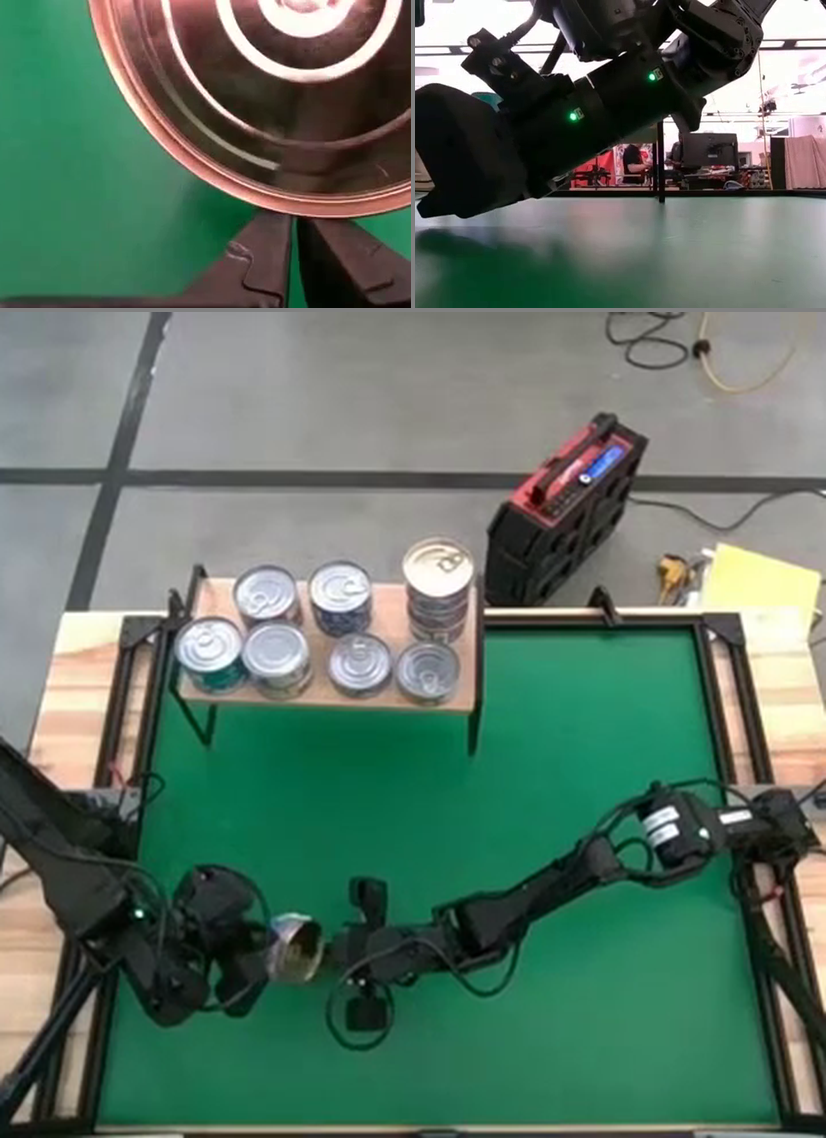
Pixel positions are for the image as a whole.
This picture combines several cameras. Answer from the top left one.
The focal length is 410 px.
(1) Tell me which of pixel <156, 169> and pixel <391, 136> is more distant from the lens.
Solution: pixel <156, 169>
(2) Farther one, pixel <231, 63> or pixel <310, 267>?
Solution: pixel <231, 63>
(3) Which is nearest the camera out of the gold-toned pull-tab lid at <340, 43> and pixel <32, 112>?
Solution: gold-toned pull-tab lid at <340, 43>
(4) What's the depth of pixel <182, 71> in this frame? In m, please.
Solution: 0.107
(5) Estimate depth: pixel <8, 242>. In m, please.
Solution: 0.128
